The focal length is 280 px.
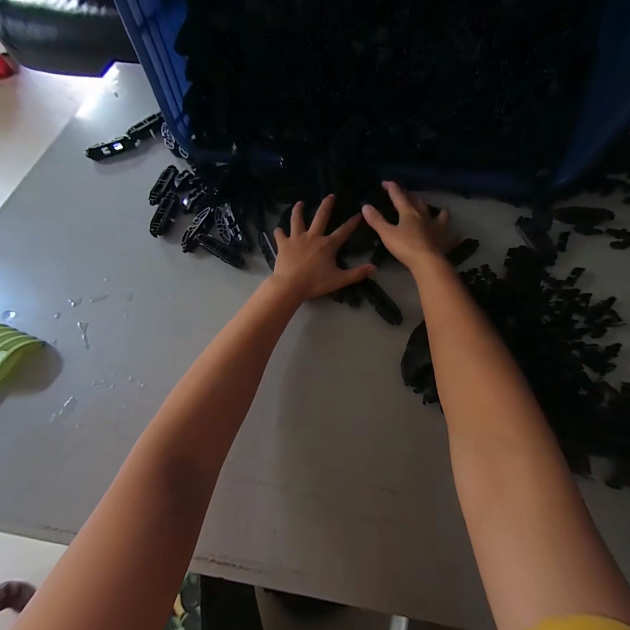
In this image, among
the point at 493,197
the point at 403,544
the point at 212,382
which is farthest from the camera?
the point at 493,197

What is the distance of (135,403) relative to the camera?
32.5 centimetres

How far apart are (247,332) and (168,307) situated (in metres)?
0.16

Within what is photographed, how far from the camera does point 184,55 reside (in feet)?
1.29

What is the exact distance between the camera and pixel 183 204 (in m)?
0.43

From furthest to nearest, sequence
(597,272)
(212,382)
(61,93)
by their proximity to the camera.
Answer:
(61,93) → (597,272) → (212,382)

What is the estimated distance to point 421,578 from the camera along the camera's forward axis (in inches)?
9.94

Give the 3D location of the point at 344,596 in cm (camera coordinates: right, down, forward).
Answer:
(2.7, 25.7, 25.4)

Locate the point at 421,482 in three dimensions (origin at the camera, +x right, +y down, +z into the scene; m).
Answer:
(0.110, 0.172, 0.286)

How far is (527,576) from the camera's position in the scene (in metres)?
0.15

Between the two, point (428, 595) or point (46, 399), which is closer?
point (428, 595)

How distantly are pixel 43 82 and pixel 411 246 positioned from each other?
2.33 m

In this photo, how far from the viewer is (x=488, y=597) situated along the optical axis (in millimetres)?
161

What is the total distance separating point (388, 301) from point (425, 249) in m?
0.07

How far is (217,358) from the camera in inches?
9.67

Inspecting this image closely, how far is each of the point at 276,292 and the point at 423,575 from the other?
0.989 feet

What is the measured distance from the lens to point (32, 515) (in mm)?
300

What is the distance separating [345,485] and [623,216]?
1.834 feet

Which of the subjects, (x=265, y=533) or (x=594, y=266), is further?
(x=594, y=266)

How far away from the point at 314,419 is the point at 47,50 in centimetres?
147.1

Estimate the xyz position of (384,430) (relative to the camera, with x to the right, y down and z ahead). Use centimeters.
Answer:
(7.7, 12.9, 30.9)

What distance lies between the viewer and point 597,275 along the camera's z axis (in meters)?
0.38

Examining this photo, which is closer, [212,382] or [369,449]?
[212,382]
